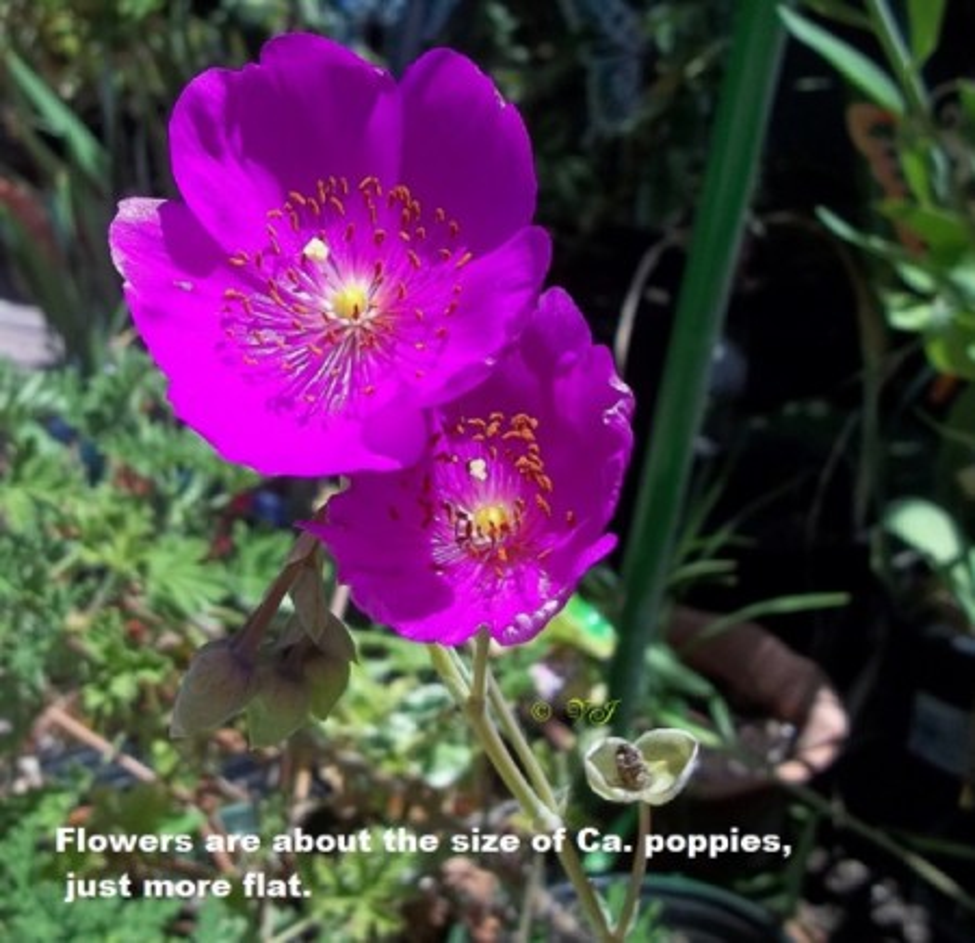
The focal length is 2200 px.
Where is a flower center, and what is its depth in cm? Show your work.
Pixel: (345, 298)
Edge pixels: (256, 376), (445, 211)
Size in the image = sqrt((445 - 256)**2 + (376 - 211)**2) = 251 px
Physical size ~ 2.8 cm
Depth = focal length * physical size / size in the image = 2200 * 2.8 / 251 = 24.5 cm
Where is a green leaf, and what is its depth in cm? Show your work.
Pixel: (846, 61)
Edge pixels: (778, 9), (904, 109)
Size in the image = sqrt((904 - 778)**2 + (109 - 9)**2) = 161 px
Physical size ~ 3.2 cm
Depth = focal length * physical size / size in the image = 2200 * 3.2 / 161 = 43.7 cm
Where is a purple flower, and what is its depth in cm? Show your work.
Pixel: (332, 252)
Edge pixels: (215, 447), (458, 57)
Size in the image = sqrt((458 - 215)**2 + (447 - 57)**2) = 460 px
Physical size ~ 5.0 cm
Depth = focal length * physical size / size in the image = 2200 * 5.0 / 460 = 23.9 cm
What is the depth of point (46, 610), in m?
0.363
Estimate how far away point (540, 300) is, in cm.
23.2
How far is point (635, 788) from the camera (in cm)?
24.0
